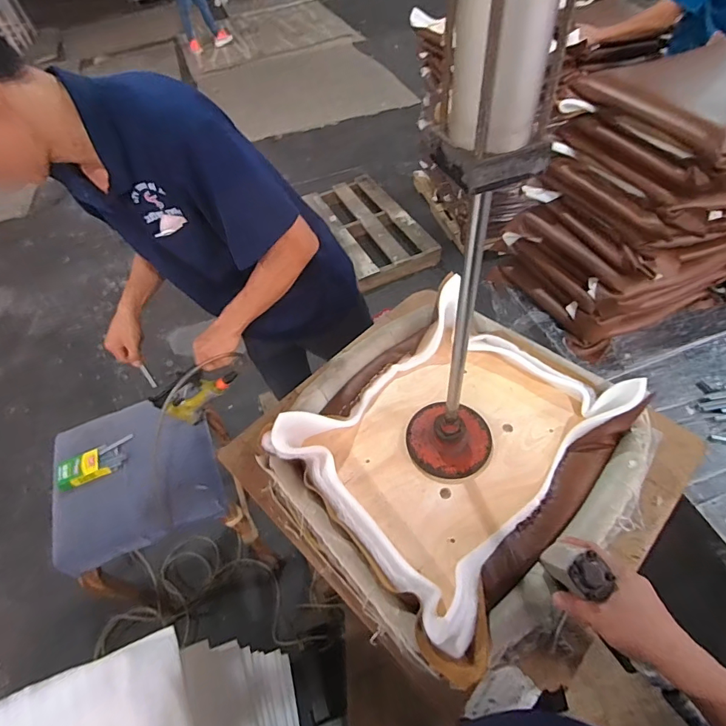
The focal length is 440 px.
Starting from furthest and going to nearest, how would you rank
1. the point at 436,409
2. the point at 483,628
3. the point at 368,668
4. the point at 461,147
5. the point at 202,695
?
1. the point at 368,668
2. the point at 202,695
3. the point at 436,409
4. the point at 483,628
5. the point at 461,147

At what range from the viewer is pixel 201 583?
1.724m

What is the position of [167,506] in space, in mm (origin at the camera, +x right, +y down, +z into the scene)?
(-533, 391, 1201)

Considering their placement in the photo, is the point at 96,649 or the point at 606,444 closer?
the point at 606,444

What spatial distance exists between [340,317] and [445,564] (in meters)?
0.676

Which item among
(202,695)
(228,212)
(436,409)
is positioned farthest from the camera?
(202,695)

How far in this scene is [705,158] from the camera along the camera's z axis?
866 mm

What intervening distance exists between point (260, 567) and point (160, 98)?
1.622 metres

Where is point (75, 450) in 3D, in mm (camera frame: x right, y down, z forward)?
(-848, 259, 1301)

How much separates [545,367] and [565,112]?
70.9 centimetres

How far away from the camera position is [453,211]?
8.954ft

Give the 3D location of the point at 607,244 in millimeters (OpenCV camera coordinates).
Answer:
(631, -306, 1135)

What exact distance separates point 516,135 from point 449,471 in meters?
0.536

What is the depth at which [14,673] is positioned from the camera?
1.563 meters

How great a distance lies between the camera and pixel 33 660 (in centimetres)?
156.6

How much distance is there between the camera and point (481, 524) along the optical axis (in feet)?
2.265

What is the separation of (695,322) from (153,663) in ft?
5.349

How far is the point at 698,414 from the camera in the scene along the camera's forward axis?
1133mm

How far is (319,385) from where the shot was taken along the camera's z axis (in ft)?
2.821

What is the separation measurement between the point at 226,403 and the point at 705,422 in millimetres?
1899

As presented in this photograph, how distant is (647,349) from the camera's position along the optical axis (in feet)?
4.206

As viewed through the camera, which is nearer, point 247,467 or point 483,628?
point 483,628

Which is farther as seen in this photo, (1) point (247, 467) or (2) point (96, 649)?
(2) point (96, 649)
